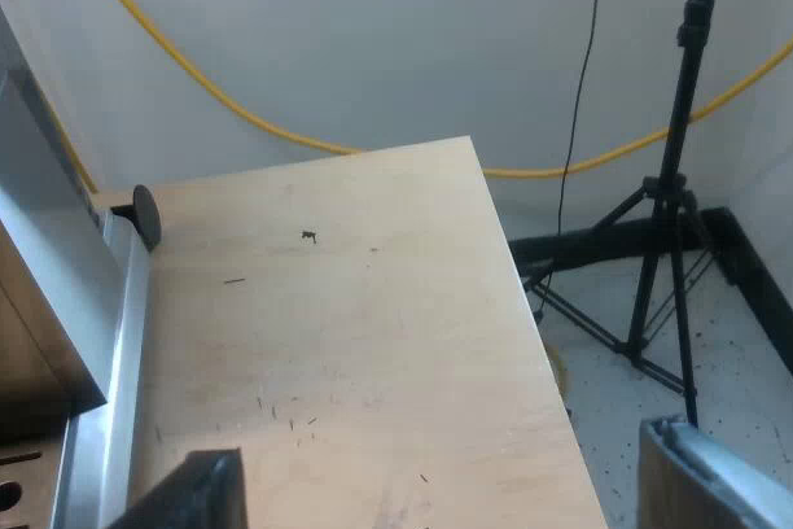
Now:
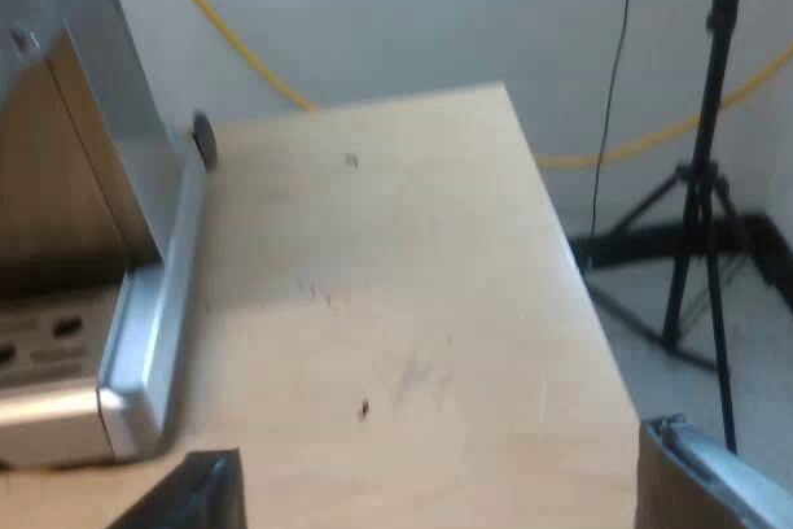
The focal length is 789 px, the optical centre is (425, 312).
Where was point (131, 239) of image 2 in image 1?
[69, 383]
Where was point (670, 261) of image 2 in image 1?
[636, 264]
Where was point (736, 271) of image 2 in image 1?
[700, 275]
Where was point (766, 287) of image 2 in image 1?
[728, 288]
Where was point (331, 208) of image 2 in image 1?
[290, 299]
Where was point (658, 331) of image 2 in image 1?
[623, 341]
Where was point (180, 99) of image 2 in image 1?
[119, 115]
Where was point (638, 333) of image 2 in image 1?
[602, 343]
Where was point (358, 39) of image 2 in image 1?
[311, 51]
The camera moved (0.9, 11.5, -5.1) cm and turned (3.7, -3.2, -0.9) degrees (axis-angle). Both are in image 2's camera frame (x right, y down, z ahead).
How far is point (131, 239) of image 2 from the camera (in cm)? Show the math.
Match in image 1: (69, 383)
Lens distortion: small
With the camera's turn undone = (69, 383) rotated by (-3.7, 3.2, 0.9) degrees = (117, 427)
Parallax in y = 427 − 239 = 188 px
Pixels from centre = 427 − 312 = 115 px
Depth = (focal length × move down − pixels from centre × move ahead) / parallax = (789 × 11.5 − 115 × (-5.1)) / 188 = (9073.5 − (-586.5)) / 188 = 9660 / 188 = 51.4 cm
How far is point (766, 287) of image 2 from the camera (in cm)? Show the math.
Match in image 1: (728, 288)
Lens distortion: small
With the camera's turn undone = (728, 288) rotated by (-3.7, 3.2, 0.9) degrees = (780, 344)
Parallax in y = 344 − 287 = 57 px
Pixels from centre = 344 − 312 = 32 px
Depth = (focal length × move down − pixels from centre × move ahead) / parallax = (789 × 11.5 − 32 × (-5.1)) / 57 = (9073.5 − (-163.2)) / 57 = 9236.7 / 57 = 162.0 cm
